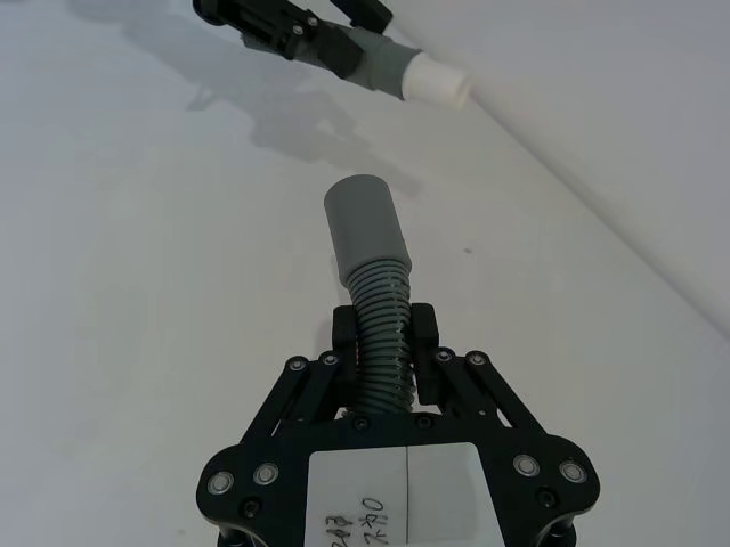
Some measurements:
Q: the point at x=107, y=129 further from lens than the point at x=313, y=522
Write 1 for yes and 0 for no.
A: 1
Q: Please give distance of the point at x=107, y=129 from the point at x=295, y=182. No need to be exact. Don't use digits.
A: fourteen centimetres
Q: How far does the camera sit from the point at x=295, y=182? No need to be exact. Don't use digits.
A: thirty-three centimetres
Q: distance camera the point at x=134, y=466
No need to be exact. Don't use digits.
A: twenty-one centimetres
